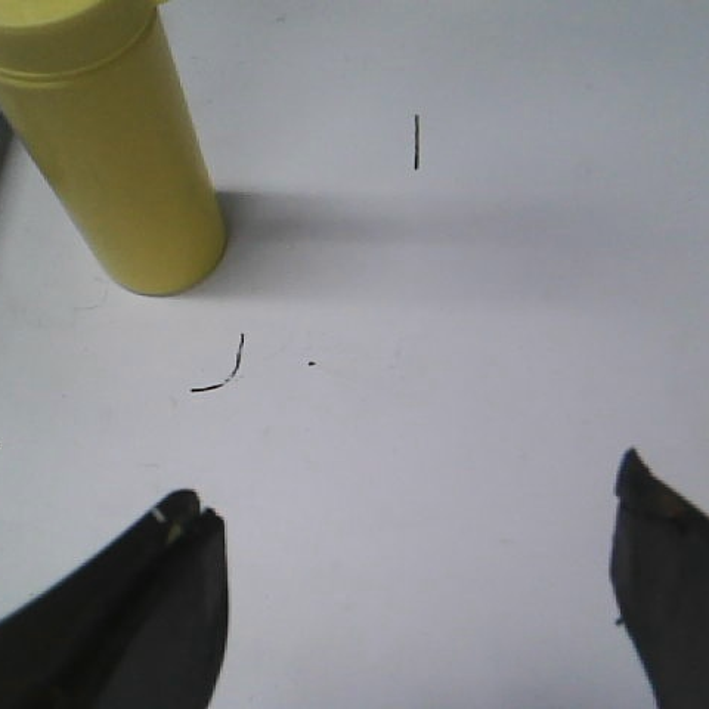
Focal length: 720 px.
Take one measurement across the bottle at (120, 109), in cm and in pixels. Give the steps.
True size ≈ 6.3 cm
Edge pixels: (35, 162), (177, 74)
Size in pixels = √((177 - 35)² + (162 - 74)²) = 167 px
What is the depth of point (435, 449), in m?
0.326
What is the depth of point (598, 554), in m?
0.308
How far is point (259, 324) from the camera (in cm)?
35.1
